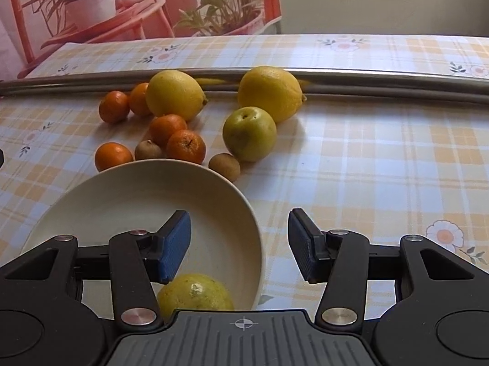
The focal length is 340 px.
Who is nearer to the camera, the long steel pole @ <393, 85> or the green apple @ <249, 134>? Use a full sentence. Of the long steel pole @ <393, 85> and the green apple @ <249, 134>, the camera is closer to the green apple.
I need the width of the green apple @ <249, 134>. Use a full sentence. Measured across, the green apple @ <249, 134> comes to 2 in.
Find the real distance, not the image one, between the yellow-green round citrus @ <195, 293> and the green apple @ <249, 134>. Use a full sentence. The segment joining the yellow-green round citrus @ <195, 293> and the green apple @ <249, 134> has a length of 6 in.
